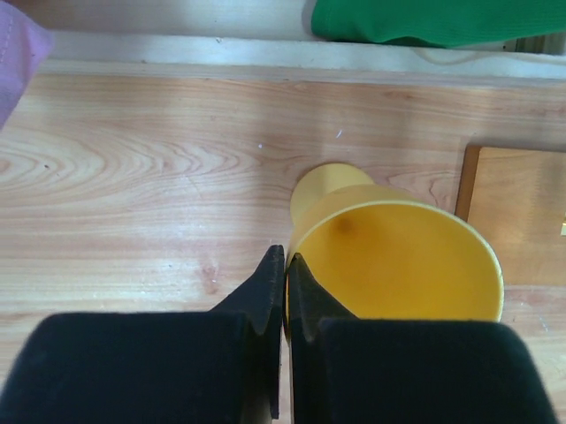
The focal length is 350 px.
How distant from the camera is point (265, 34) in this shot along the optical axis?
252 millimetres

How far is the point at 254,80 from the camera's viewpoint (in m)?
0.263

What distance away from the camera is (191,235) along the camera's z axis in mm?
283

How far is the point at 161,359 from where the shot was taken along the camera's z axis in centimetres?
3.2

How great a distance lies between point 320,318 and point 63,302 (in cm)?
28.5

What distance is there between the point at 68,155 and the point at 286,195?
6.68 inches

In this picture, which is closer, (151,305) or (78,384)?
(78,384)

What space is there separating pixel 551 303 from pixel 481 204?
0.503 ft

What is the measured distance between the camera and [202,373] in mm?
31

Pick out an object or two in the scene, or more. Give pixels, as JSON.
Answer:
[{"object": "yellow wine glass", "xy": [398, 265]}]

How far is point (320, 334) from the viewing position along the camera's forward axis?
3.8cm

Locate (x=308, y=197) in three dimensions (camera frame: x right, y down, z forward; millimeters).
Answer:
(16, -14, 276)

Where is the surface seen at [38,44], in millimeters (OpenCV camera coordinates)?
(-79, -54, 108)

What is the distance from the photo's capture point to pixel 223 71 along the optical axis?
224mm

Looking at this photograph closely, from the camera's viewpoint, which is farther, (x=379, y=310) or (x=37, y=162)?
(x=37, y=162)

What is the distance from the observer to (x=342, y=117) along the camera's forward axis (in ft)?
0.910

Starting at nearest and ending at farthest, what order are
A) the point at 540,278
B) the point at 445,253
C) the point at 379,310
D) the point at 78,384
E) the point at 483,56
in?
1. the point at 78,384
2. the point at 445,253
3. the point at 379,310
4. the point at 483,56
5. the point at 540,278

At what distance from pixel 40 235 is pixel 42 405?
29.5 cm
